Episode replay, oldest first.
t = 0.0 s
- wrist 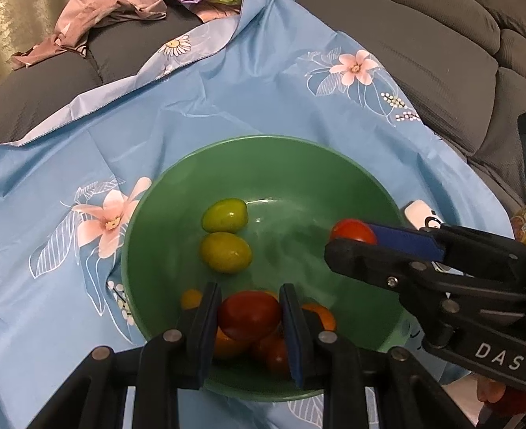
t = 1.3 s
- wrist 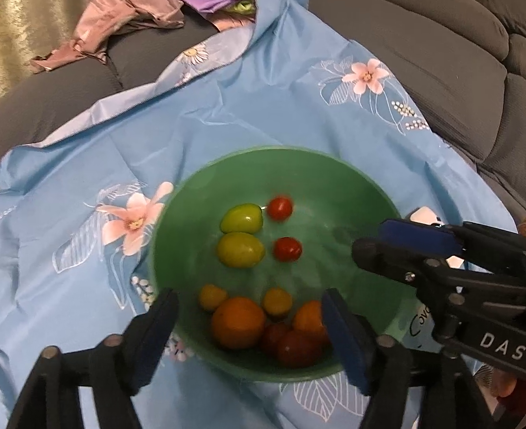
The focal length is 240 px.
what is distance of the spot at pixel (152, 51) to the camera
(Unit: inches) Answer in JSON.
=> {"value_in": 16.3}
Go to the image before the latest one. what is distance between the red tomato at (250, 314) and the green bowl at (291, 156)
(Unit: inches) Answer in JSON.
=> {"value_in": 6.4}
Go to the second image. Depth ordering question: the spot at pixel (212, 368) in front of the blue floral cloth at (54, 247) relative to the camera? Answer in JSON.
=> {"value": true}
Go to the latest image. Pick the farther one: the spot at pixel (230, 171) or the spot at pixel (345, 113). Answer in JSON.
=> {"value": "spot at pixel (345, 113)"}
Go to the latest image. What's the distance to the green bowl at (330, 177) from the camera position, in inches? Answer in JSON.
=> {"value_in": 9.3}
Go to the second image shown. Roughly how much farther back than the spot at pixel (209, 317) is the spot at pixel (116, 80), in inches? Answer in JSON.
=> {"value_in": 8.2}
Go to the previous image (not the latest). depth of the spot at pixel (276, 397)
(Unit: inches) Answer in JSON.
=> {"value_in": 3.8}
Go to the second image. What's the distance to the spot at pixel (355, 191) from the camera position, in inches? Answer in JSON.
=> {"value_in": 8.8}
